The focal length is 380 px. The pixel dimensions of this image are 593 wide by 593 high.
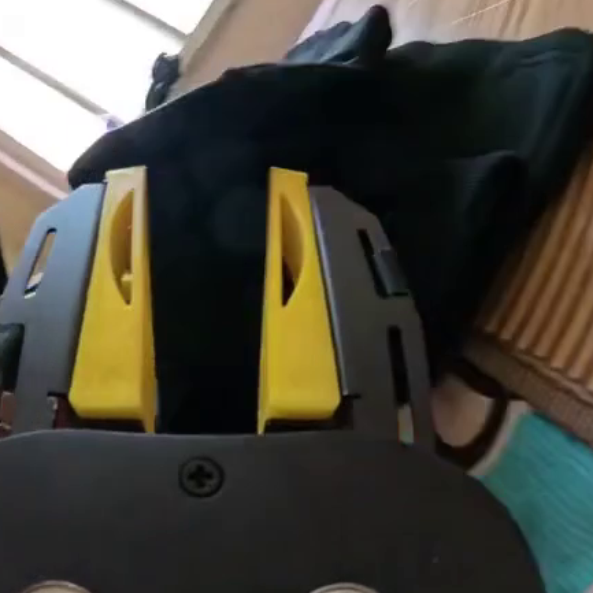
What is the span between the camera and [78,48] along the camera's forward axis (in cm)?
145.4

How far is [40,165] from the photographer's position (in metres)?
1.618

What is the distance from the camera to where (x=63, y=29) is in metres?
1.386

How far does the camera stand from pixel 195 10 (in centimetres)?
151.9

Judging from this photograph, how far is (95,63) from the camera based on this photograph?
4.957 feet

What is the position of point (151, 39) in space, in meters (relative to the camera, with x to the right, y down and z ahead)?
(-0.696, -1.269, 1.526)

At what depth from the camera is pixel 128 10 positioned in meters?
1.423

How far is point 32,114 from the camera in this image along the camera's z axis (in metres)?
1.529

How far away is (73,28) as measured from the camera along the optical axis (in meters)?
1.397

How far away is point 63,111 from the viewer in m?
1.570
